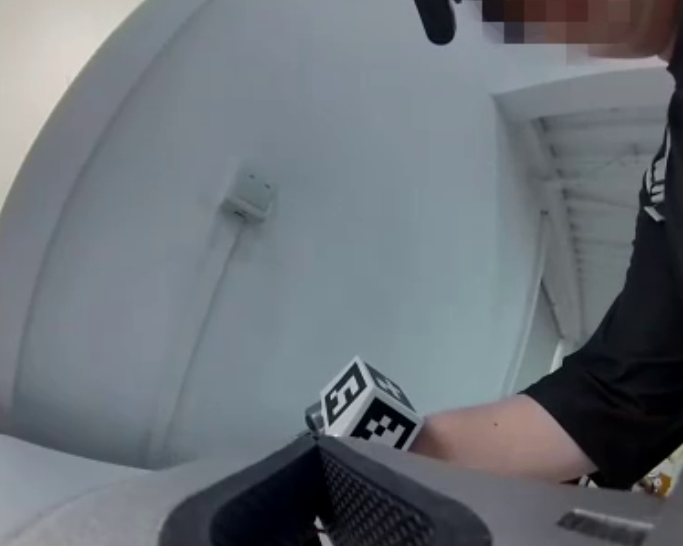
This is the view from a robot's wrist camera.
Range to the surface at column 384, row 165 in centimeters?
The camera sees the surface at column 384, row 165 at a depth of 72.8 cm.
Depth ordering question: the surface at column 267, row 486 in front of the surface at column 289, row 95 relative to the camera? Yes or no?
Yes.
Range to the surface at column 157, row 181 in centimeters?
Measured from the camera, the surface at column 157, row 181 is 39.1 cm away.
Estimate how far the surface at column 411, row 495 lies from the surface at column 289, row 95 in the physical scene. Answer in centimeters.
A string stretched from the surface at column 289, row 95 to the surface at column 411, row 495 would measure 66.9 cm.
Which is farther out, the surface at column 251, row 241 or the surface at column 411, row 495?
Between the surface at column 251, row 241 and the surface at column 411, row 495, the more distant from the lens is the surface at column 251, row 241.
